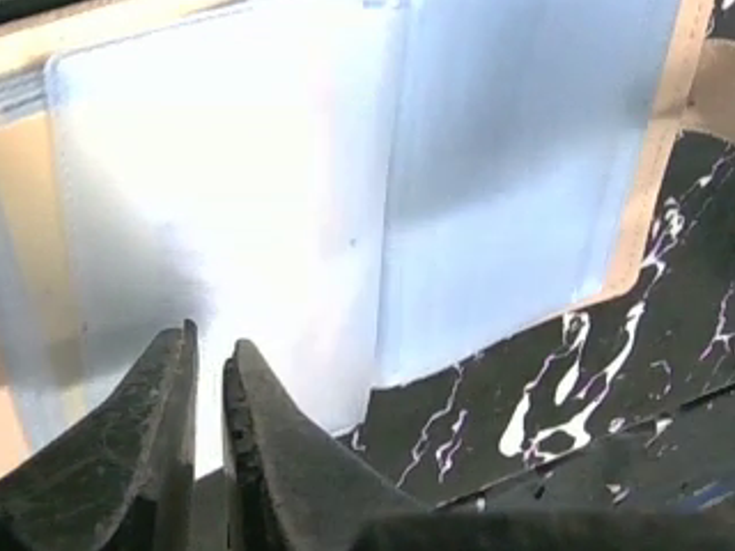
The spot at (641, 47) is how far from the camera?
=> 18cm
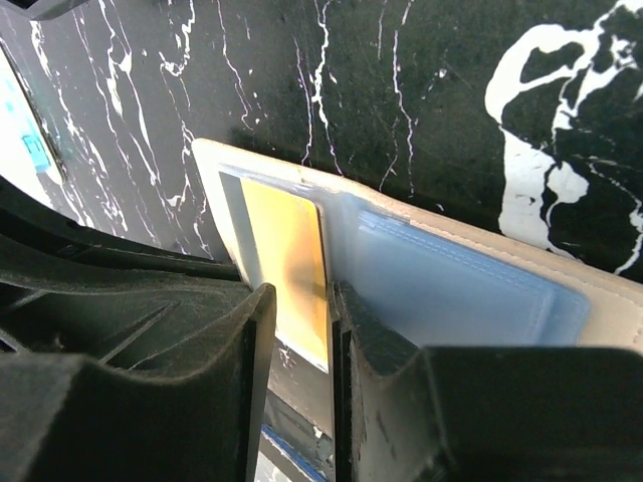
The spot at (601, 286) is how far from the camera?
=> 8cm
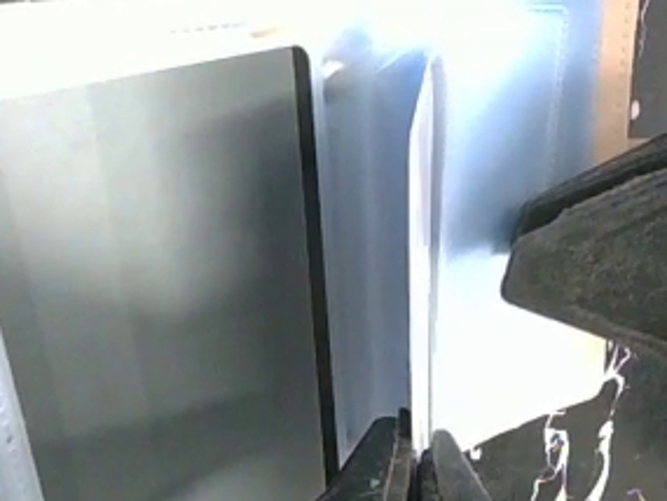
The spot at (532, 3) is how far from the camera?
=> 17cm
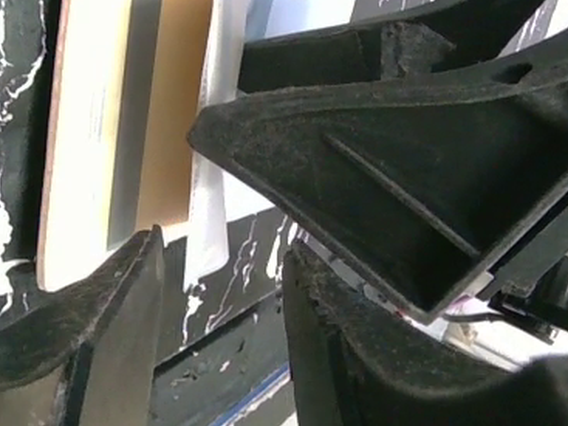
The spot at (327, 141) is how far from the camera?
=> 16cm
